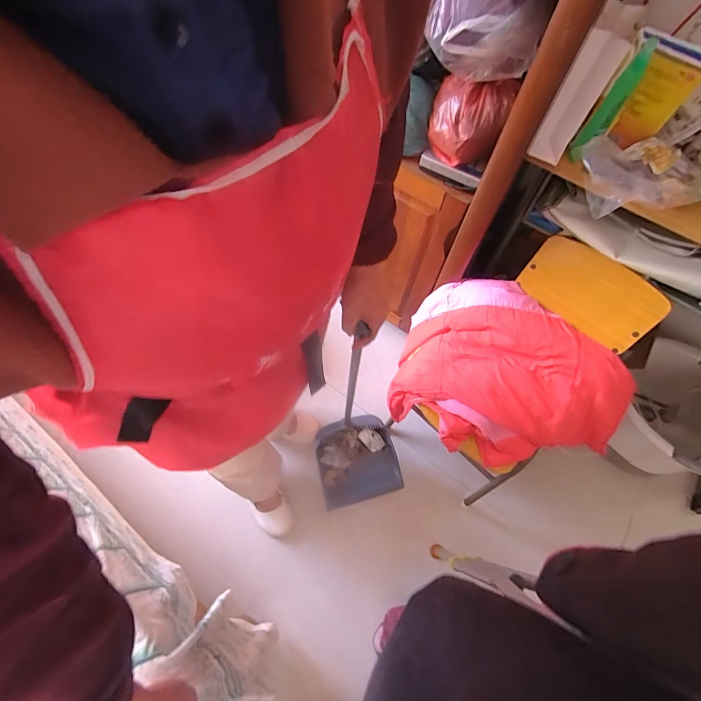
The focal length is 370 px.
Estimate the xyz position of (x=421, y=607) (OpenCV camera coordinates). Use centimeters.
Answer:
(7.2, 26.2, 37.8)

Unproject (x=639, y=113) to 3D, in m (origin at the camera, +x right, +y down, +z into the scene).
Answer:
(0.553, -0.453, 0.709)

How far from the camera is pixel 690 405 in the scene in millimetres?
1116

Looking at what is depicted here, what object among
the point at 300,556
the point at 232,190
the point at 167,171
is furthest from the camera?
the point at 300,556

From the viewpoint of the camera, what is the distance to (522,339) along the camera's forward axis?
35.38 inches

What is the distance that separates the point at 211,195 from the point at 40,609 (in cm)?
29.7

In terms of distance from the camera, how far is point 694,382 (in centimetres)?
111.9

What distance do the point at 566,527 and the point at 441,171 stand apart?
108.8 centimetres

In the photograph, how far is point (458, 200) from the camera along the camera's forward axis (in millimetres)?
875

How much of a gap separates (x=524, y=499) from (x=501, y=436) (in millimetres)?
419

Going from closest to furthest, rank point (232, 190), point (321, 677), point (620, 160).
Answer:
point (232, 190) < point (620, 160) < point (321, 677)

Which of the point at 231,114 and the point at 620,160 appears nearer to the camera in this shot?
the point at 231,114

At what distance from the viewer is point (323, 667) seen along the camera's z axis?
938 millimetres

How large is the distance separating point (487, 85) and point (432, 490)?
3.564 ft

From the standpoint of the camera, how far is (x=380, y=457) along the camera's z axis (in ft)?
3.639

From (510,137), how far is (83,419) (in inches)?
31.89

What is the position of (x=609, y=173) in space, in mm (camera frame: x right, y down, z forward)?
(467, -318, 668)

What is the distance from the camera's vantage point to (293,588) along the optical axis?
1059mm

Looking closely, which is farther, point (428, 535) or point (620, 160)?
point (428, 535)

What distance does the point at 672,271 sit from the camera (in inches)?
32.10

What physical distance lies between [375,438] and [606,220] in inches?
31.17

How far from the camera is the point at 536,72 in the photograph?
2.029ft
